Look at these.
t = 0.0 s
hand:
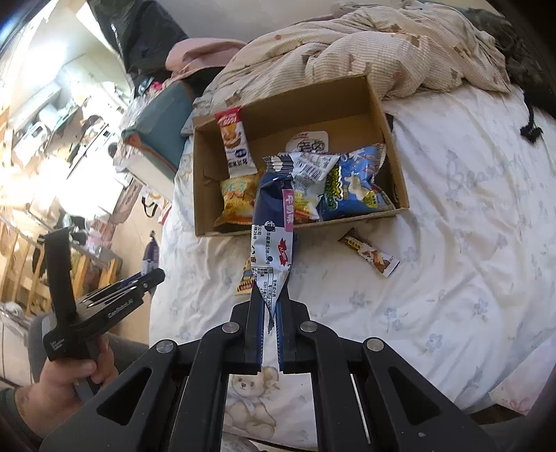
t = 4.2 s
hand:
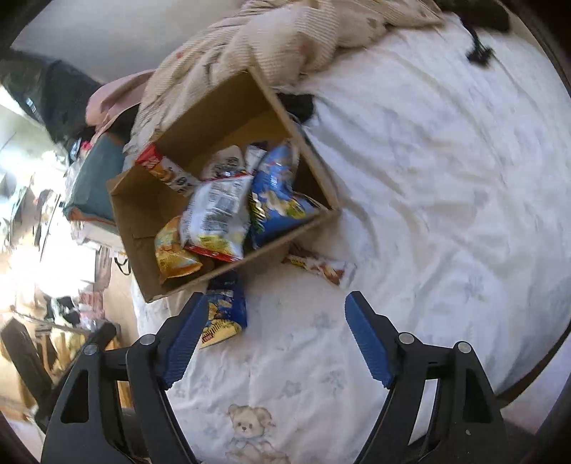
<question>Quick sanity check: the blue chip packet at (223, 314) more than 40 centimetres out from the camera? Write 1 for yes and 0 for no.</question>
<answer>0</answer>
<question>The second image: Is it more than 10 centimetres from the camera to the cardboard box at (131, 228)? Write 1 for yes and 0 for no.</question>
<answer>1</answer>
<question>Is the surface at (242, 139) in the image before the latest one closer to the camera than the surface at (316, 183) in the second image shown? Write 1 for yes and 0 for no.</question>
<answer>0</answer>
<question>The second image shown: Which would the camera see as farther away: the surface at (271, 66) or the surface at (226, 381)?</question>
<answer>The surface at (271, 66).</answer>
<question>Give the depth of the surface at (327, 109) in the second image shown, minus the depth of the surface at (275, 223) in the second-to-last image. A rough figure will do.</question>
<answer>19 centimetres.</answer>
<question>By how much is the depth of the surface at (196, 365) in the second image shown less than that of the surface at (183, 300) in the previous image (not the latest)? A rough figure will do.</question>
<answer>8 centimetres.</answer>
